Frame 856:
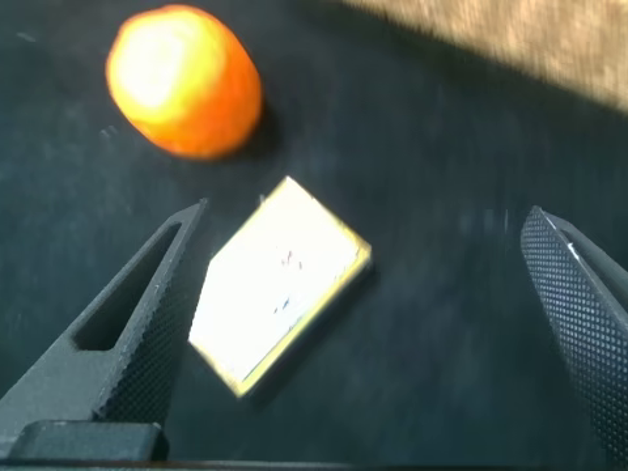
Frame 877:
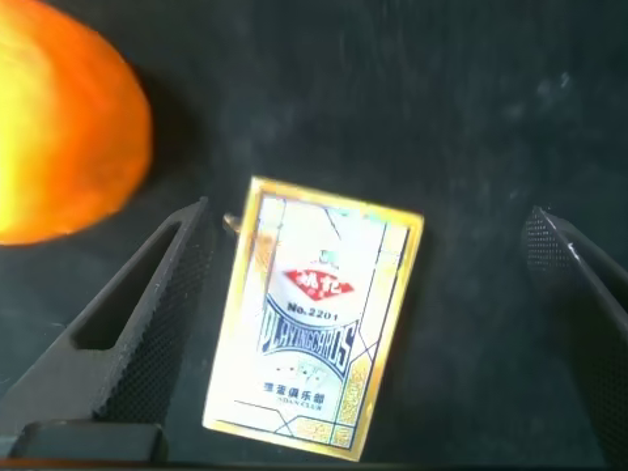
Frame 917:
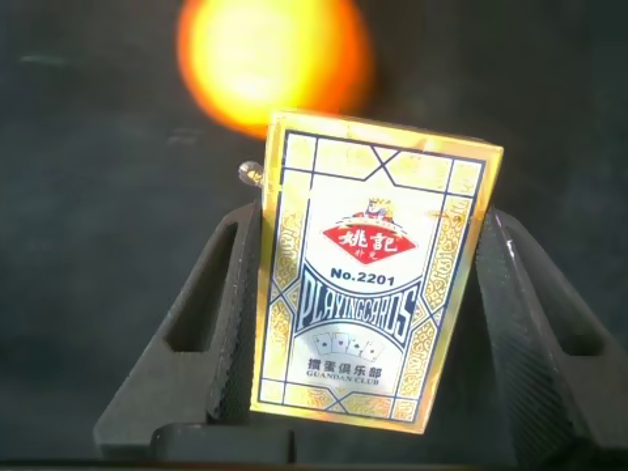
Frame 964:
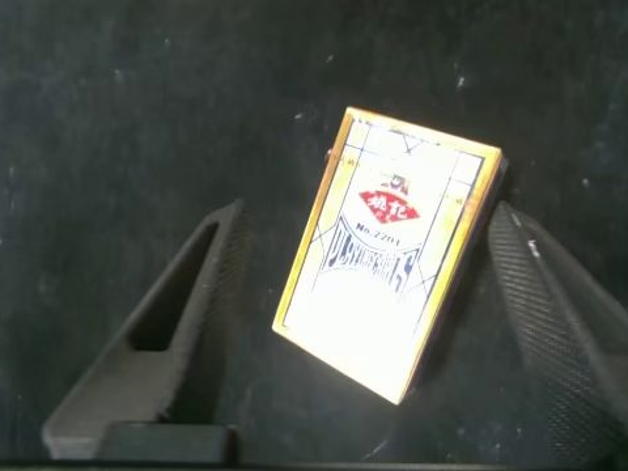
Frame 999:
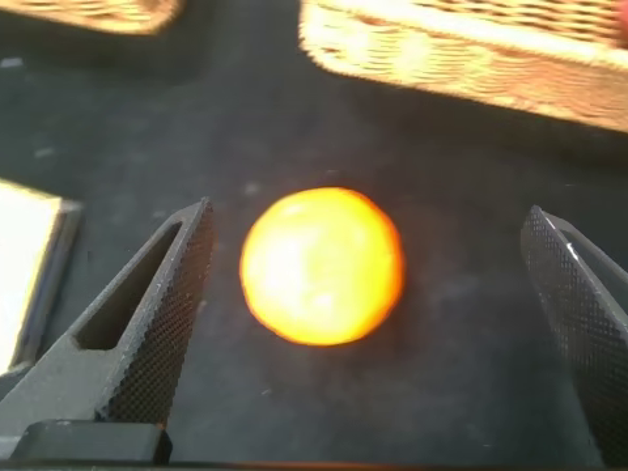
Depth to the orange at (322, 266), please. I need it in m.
0.167
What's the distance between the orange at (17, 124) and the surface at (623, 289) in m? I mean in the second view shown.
0.146
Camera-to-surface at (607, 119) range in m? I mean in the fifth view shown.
0.215
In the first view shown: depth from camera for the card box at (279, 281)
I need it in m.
0.221
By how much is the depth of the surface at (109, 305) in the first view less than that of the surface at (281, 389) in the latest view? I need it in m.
0.146
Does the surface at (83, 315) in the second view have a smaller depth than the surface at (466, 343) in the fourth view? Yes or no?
yes
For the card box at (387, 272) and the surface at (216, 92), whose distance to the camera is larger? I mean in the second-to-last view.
surface at (216, 92)
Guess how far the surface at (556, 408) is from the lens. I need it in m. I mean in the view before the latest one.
0.083
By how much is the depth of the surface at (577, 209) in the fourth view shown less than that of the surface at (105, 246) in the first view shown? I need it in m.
0.127
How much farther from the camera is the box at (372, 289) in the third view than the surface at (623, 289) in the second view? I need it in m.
0.041
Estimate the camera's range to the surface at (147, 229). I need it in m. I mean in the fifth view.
0.243
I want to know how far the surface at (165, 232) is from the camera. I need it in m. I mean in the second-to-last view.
0.242
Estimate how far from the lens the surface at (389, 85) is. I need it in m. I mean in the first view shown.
0.249
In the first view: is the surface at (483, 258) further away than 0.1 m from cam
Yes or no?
yes
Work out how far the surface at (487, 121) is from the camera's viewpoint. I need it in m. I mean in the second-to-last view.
0.154
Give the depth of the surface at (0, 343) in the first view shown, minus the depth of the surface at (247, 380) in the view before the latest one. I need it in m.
0.057
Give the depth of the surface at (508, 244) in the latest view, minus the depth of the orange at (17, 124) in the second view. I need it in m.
0.123
